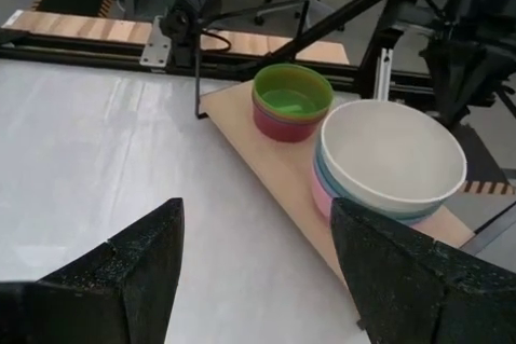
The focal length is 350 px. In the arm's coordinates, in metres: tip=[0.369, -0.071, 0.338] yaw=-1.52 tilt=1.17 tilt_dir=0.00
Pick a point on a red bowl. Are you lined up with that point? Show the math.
Red bowl: pixel (284, 132)
Going straight down, the gripper lands: below the image
Gap right in the image ~ 0.104 m
Gap up in the image ~ 0.344 m
Image right, in the arm's axes = (cos(yaw), sin(yaw)) = (cos(-1.52), sin(-1.52)) = (0.051, -0.999)
Image up, in the arm's axes = (-sin(yaw), cos(yaw)) = (0.999, 0.051)
Move = gap right * image right + gap up * image up = 0.104 * (0.051, -0.999) + 0.344 * (0.999, 0.051) = (0.349, -0.086) m
Target = tip + move = (0.369, -0.071) + (0.349, -0.086) = (0.718, -0.157) m
Length of the move = sqrt(0.349**2 + (-0.086)**2) = 0.359 m
Lined up (within 0.02 m)? 0.359 >= 0.02, so no
